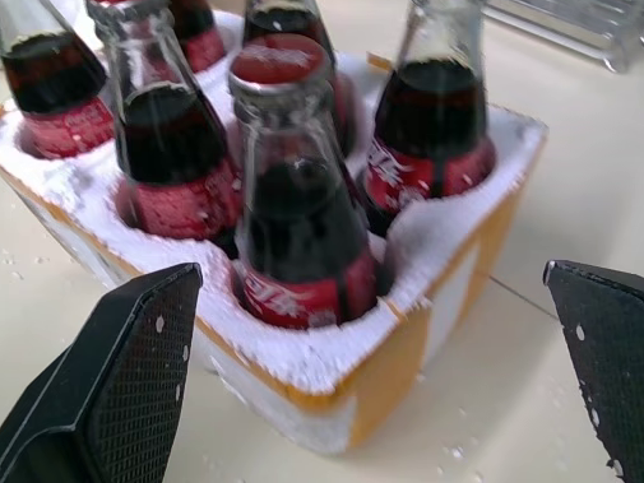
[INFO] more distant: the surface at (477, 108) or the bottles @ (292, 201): the surface at (477, 108)
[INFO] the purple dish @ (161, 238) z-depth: no purple dish in this image
